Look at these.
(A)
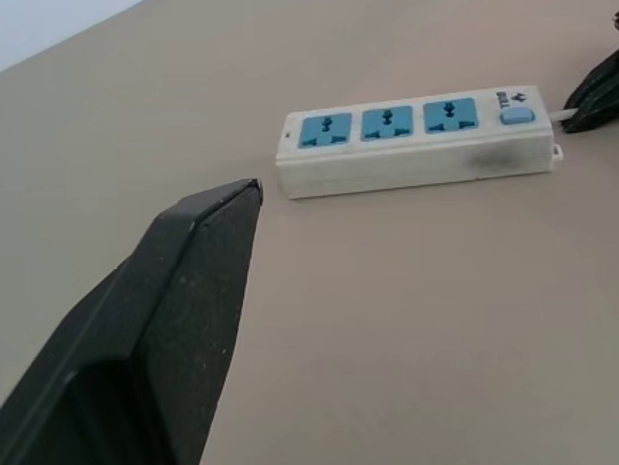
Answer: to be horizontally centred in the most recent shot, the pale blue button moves left.
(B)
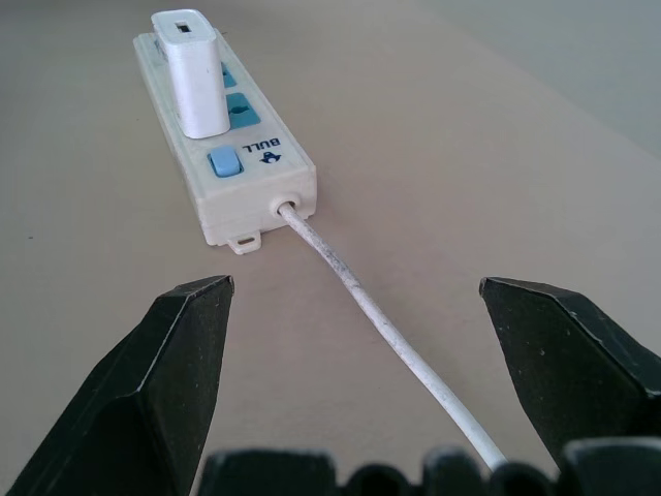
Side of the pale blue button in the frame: left.
